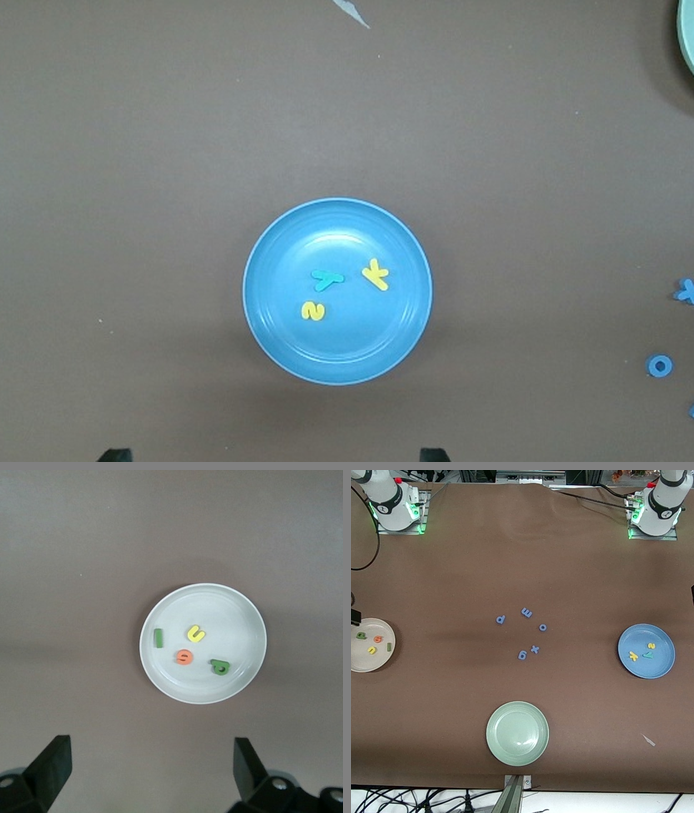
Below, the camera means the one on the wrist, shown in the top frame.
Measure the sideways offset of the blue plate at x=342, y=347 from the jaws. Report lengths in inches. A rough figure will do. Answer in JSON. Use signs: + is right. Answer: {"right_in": 2}
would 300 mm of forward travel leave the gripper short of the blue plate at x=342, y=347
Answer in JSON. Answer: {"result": true}
